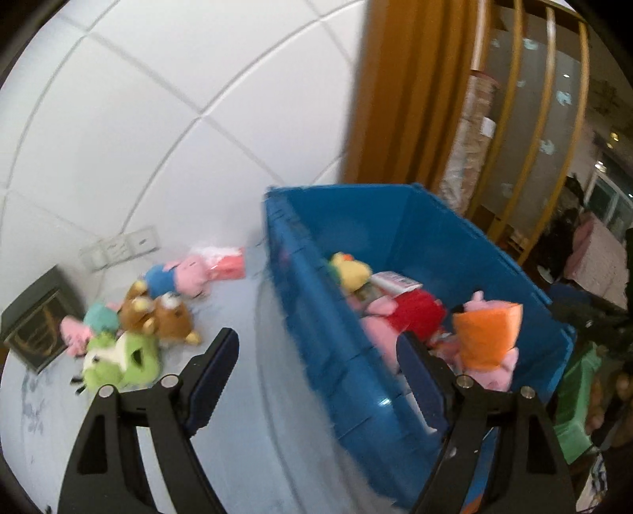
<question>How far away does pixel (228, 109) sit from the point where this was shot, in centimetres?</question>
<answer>49.2 cm</answer>
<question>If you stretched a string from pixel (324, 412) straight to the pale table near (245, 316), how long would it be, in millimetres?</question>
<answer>306 mm</answer>
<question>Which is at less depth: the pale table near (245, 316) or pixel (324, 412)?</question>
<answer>pixel (324, 412)</answer>
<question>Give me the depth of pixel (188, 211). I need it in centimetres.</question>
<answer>60.2 cm</answer>
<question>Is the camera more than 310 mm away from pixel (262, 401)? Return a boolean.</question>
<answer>true</answer>
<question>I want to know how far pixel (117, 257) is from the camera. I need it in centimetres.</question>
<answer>52.6 cm</answer>
